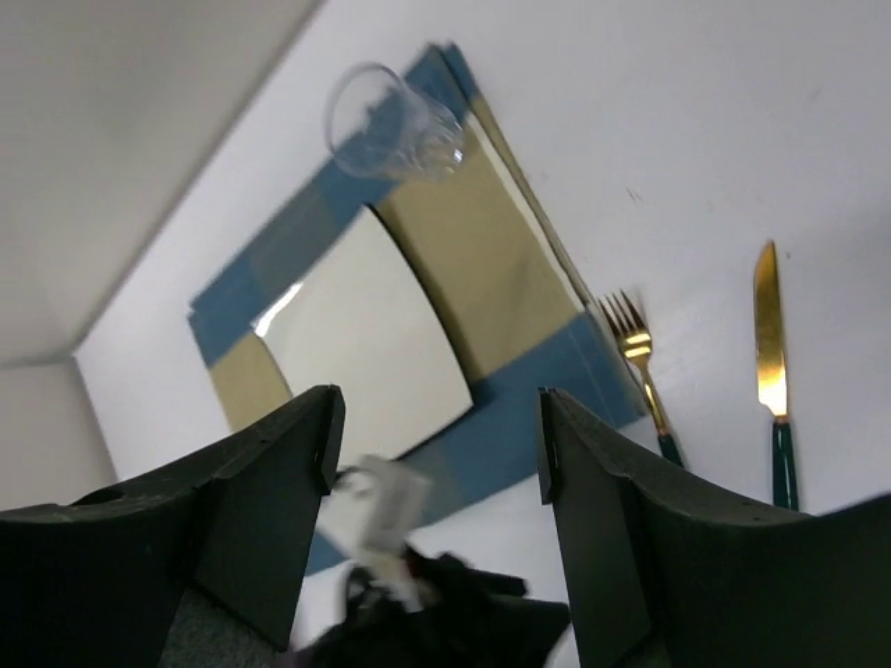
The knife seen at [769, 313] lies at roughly 353 mm from the camera.
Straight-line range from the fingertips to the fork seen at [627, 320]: 287 mm.
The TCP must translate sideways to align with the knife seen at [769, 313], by 208 mm to the right.
